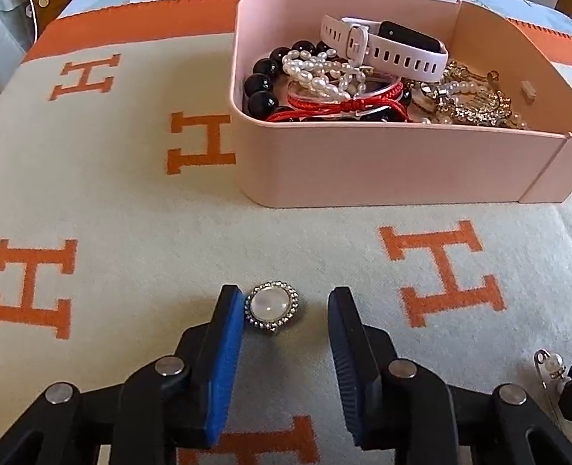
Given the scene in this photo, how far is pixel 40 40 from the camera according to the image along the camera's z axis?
0.762ft

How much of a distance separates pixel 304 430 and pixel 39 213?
0.481ft

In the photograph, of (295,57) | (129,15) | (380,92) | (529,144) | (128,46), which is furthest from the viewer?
(129,15)

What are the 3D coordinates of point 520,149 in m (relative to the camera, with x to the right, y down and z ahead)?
(0.097, -0.032, 0.127)

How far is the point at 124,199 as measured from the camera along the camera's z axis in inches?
5.98

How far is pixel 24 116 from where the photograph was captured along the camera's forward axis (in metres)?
0.181

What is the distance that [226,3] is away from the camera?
0.256 meters

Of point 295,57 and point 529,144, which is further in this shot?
point 295,57

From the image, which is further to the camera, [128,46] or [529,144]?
[128,46]

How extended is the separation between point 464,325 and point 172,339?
0.357 feet

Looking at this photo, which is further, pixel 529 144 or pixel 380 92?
pixel 380 92

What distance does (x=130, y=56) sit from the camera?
0.213 m

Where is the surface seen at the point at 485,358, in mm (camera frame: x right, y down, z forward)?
(76, 49, 121)

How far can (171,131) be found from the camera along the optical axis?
0.175 metres

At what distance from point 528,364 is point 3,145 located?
0.290 m

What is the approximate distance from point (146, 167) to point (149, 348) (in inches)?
3.35

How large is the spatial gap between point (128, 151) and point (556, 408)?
0.226 m

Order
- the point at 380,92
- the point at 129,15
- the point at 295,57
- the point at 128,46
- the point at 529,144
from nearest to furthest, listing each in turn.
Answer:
the point at 529,144 < the point at 380,92 < the point at 295,57 < the point at 128,46 < the point at 129,15

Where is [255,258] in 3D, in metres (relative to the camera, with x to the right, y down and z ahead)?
(-0.012, 0.010, 0.140)

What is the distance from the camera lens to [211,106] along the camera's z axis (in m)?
0.186

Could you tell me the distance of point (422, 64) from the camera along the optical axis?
15.2 cm

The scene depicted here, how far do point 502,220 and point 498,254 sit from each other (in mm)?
20

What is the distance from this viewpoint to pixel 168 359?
3.20 inches
